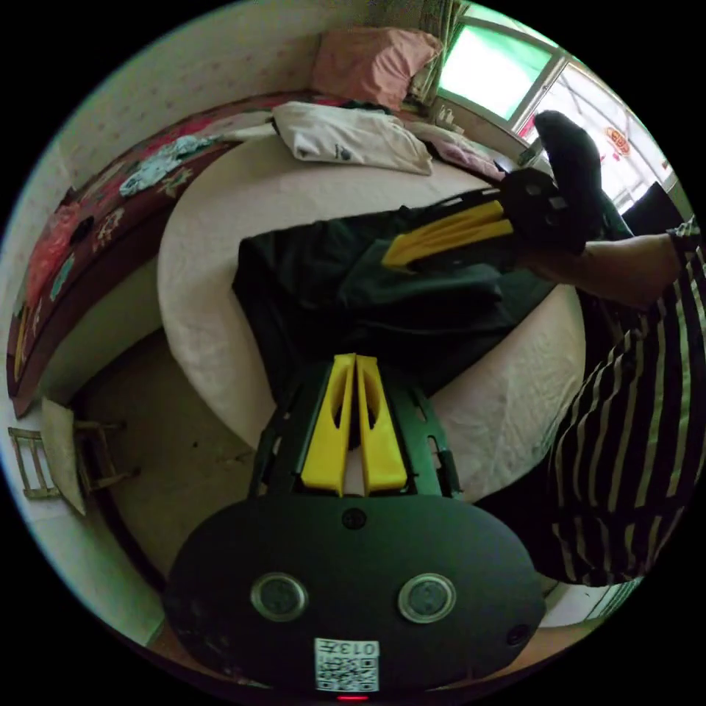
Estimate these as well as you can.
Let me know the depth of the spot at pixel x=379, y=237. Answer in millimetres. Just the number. 280
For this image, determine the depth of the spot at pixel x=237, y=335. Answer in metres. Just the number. 0.21
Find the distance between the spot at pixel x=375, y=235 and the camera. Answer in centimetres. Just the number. 28
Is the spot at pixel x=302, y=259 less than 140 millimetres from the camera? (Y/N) N.
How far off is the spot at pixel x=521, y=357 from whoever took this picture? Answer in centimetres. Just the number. 28
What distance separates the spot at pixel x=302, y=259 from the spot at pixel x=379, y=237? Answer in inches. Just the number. 5
